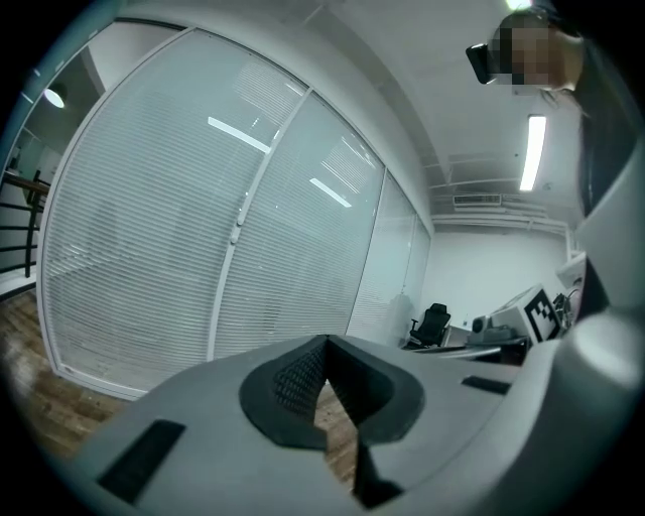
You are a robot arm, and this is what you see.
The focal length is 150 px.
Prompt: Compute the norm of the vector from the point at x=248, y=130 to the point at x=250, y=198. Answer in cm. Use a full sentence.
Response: The 3D distance between the point at x=248, y=130 and the point at x=250, y=198 comes to 44.1 centimeters.

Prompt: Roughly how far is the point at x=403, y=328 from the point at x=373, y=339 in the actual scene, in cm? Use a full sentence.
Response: Going straight from the point at x=403, y=328 to the point at x=373, y=339 covers 111.9 centimeters.

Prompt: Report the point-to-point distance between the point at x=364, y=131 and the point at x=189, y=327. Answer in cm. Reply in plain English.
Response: Straight-line distance, the point at x=364, y=131 to the point at x=189, y=327: 214.7 centimeters.

